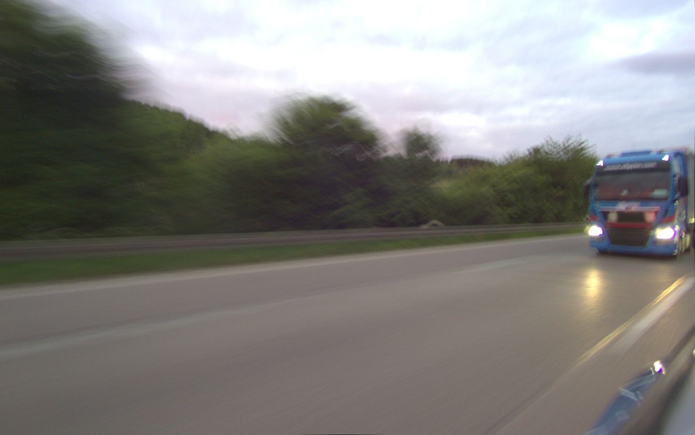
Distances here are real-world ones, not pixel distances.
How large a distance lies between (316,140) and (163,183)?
7.00 meters

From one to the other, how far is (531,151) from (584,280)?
33166 mm

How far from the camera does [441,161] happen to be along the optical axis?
2370 centimetres

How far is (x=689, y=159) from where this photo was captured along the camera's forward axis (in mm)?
13379

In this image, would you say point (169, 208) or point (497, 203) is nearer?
point (169, 208)

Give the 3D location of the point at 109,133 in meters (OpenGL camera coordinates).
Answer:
(-7.54, 2.46, -11.61)

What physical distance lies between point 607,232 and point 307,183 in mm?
12811

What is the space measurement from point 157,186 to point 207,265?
6.10 m

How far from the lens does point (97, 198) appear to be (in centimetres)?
1174

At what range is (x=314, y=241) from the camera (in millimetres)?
12127

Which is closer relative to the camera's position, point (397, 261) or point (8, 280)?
point (8, 280)

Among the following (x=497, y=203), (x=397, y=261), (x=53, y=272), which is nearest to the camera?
(x=53, y=272)

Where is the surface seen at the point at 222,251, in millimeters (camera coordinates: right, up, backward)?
(-3320, -1006, -9928)

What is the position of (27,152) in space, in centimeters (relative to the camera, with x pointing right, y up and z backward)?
(-906, 168, -1031)

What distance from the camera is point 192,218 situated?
13712 mm

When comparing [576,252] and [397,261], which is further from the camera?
[576,252]

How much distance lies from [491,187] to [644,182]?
16441 mm

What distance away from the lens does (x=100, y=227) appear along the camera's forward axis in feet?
39.0

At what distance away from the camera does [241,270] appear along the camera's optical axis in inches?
352

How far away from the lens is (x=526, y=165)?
112 feet

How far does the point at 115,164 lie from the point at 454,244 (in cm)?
1413

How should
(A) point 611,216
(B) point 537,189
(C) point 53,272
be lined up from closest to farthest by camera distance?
(C) point 53,272 → (A) point 611,216 → (B) point 537,189

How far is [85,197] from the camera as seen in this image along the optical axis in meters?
12.1
